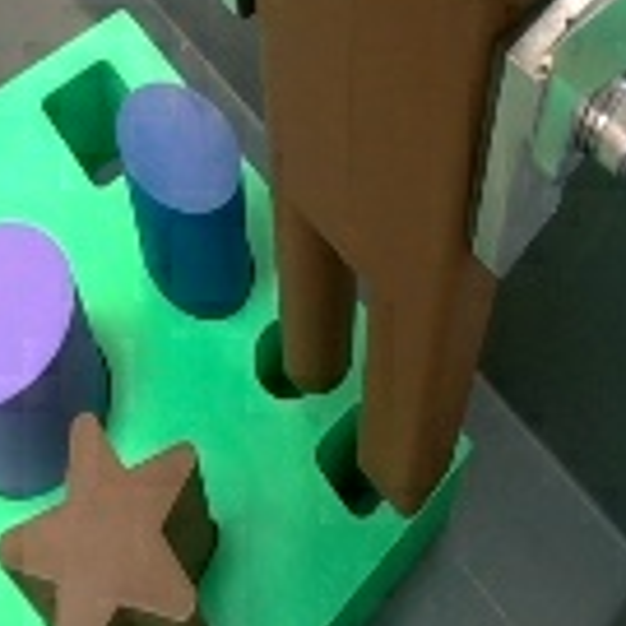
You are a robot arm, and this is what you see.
Query: Is the camera more than 0.5 m away from the surface at (187, 475)?
Result: no
Query: distance camera the surface at (475, 428)
Result: Maybe 0.314 m.
Query: Compare the surface at (192, 220) with the surface at (39, 183): which one is closer to the camera?
Result: Going with the surface at (192, 220).
Query: Say which is more distant from the camera: the surface at (354, 178) or the surface at (354, 387).
Result: The surface at (354, 387) is deeper.
